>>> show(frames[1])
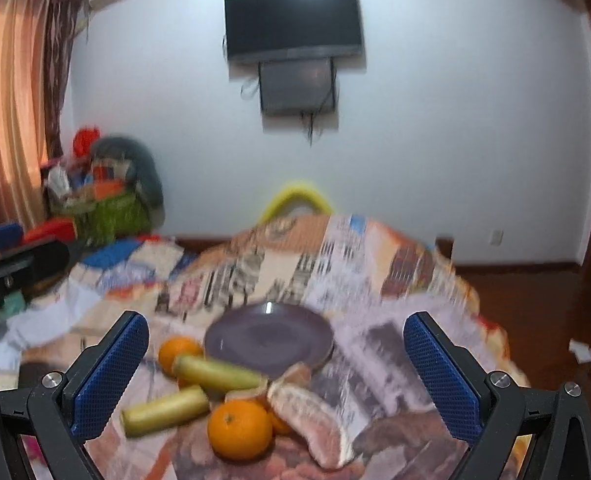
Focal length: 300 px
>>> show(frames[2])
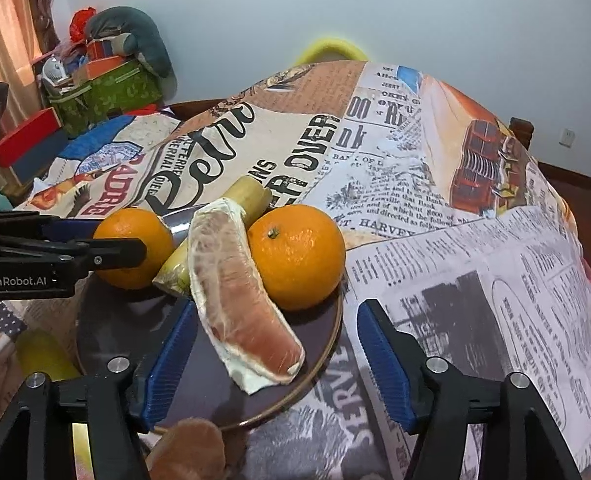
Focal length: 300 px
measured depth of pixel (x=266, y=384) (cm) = 15.3
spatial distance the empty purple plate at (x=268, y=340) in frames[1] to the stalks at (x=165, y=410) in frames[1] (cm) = 20.1
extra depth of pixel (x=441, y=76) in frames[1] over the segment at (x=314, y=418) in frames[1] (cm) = 105.9
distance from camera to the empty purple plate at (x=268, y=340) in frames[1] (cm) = 44.9
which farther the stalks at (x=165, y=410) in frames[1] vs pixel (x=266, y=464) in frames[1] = stalks at (x=165, y=410) in frames[1]
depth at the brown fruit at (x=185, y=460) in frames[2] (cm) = 9.8
